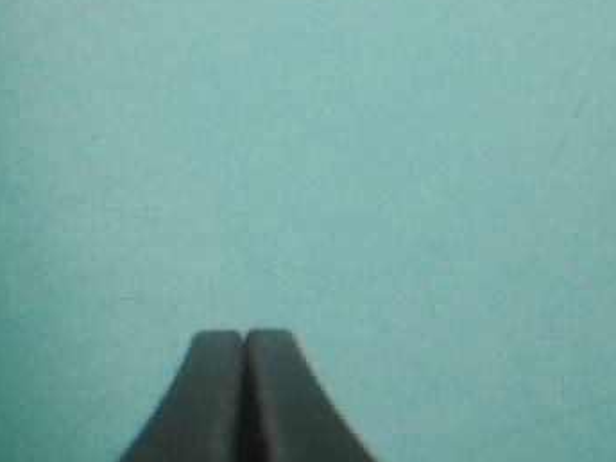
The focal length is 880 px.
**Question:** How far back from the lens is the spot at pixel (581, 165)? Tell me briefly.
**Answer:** About 441 millimeters from the camera.

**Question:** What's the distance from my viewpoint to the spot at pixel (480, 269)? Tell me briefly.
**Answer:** 412 millimeters, roughly.

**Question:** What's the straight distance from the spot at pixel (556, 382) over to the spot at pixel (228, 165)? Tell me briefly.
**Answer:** Straight line: 172 millimeters.

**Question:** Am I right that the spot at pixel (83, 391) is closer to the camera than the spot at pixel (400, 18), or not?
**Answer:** yes

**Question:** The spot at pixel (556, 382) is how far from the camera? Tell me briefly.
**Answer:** Looks like 401 millimeters.

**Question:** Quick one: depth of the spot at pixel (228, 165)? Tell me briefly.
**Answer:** That's 404 millimeters.

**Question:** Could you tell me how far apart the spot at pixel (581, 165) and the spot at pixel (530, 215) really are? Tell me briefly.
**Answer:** roughly 40 millimeters

